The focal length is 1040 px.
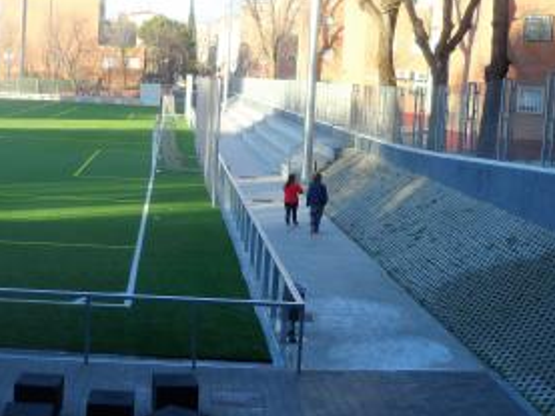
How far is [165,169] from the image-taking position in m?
34.3

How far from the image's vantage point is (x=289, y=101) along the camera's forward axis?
45956 mm

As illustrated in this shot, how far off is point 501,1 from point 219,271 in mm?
11410

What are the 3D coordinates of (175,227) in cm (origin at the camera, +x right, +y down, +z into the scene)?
(-216, 40, 2198)

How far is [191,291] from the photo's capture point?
15678 mm

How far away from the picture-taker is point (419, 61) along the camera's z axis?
162 ft

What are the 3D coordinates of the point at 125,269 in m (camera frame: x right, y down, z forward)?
(-2.50, 1.00, 17.08)

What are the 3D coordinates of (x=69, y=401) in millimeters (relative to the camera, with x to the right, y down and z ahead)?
(-2026, 1879, 10129)

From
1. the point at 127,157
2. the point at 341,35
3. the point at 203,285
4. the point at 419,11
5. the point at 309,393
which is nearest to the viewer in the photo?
the point at 309,393

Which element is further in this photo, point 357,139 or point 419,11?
point 419,11

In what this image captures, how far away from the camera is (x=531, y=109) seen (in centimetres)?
1814

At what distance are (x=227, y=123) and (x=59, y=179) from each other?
105ft

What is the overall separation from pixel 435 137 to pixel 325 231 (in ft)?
10.4

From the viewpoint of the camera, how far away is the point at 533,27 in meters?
39.3

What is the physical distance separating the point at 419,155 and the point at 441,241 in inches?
218

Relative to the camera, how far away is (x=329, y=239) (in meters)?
21.2

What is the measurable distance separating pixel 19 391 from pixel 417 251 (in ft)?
33.3

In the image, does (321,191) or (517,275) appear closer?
(517,275)

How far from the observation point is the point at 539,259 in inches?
557

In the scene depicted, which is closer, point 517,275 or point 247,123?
point 517,275

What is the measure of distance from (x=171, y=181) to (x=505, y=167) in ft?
51.2

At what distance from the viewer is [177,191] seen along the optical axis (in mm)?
28642

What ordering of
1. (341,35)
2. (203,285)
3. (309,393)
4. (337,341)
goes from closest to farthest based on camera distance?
(309,393) → (337,341) → (203,285) → (341,35)
